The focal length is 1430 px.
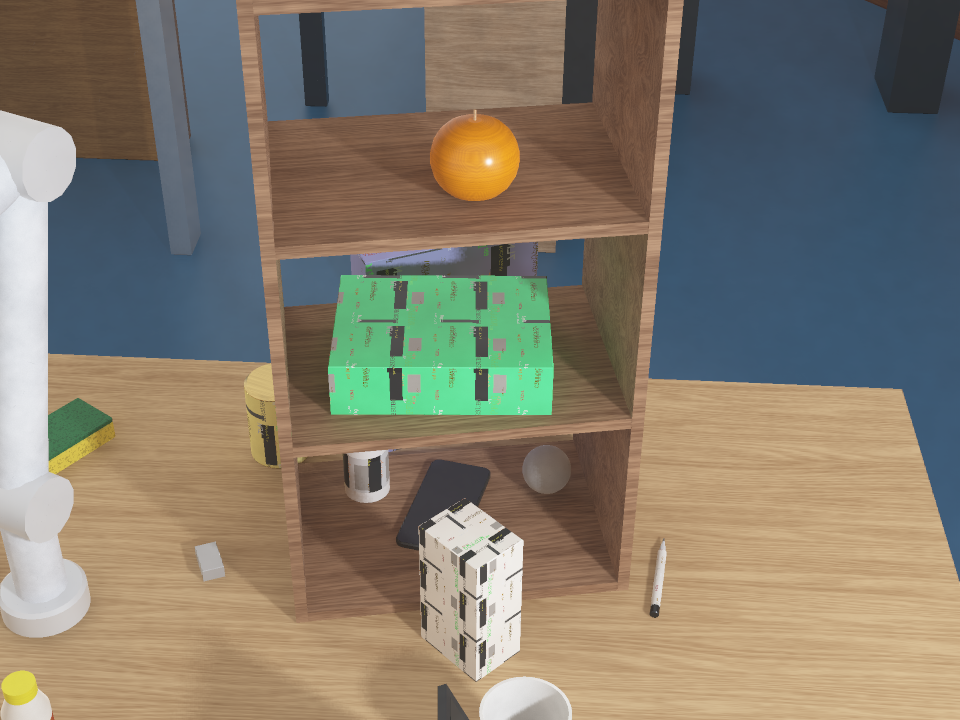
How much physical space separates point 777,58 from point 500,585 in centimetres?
339.9

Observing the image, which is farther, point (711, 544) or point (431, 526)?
point (711, 544)

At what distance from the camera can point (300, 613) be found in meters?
1.514

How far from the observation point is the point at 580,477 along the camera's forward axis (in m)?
1.698

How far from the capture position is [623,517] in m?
1.500

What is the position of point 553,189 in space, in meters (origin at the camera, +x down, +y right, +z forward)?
(-0.160, 0.069, 1.339)

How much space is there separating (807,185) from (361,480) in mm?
2461

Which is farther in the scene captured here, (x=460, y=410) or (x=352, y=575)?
(x=352, y=575)

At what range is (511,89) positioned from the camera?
3.263 metres

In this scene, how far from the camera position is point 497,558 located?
1.380 metres

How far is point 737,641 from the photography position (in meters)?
1.504

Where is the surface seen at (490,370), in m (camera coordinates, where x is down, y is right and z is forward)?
(0.010, 0.010, 1.394)

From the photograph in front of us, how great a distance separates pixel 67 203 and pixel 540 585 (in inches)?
98.91

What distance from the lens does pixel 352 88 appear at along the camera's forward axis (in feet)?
14.008

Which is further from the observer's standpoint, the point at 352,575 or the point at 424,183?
the point at 352,575

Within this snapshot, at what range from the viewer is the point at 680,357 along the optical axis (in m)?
3.160

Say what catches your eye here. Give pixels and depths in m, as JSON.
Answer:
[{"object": "block", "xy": [209, 561], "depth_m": 1.574}, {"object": "ball", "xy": [546, 469], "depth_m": 1.637}]

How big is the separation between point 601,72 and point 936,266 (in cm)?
226.6
